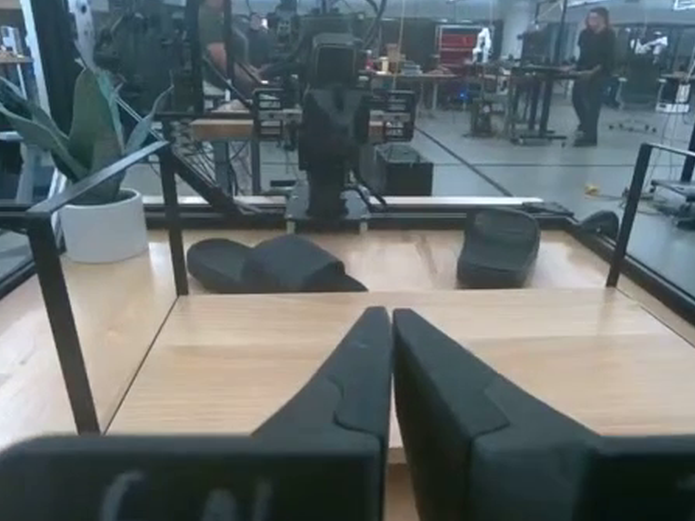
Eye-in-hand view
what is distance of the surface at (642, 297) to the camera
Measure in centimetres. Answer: Around 53.6 cm.
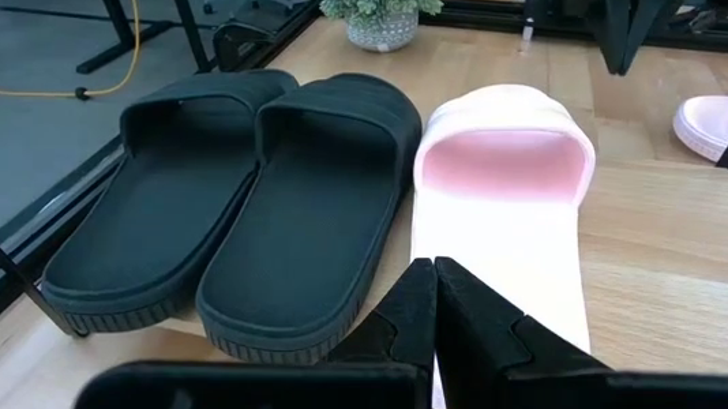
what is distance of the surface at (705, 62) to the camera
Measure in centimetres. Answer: Around 52.6 cm.
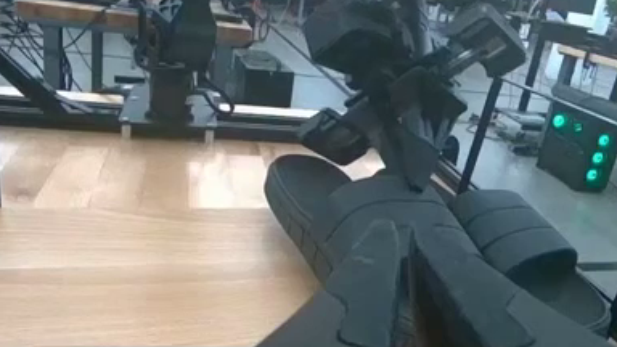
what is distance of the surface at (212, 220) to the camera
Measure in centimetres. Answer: Around 42.8 cm.
